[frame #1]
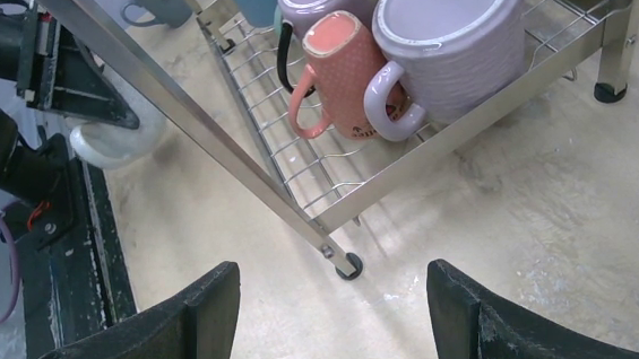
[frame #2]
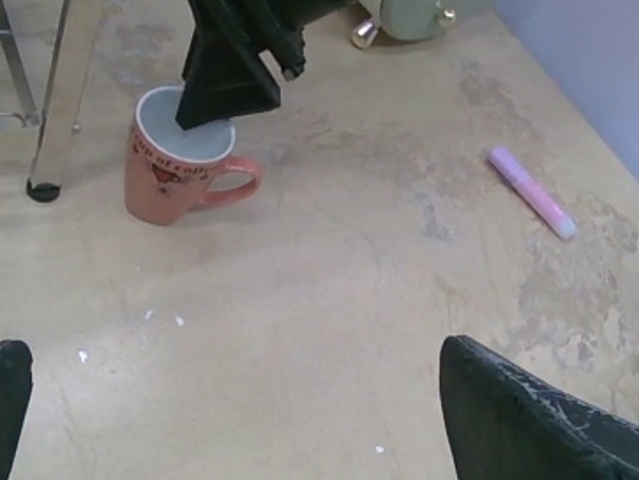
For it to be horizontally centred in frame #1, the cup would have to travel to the left.
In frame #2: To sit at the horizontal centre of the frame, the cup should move right.
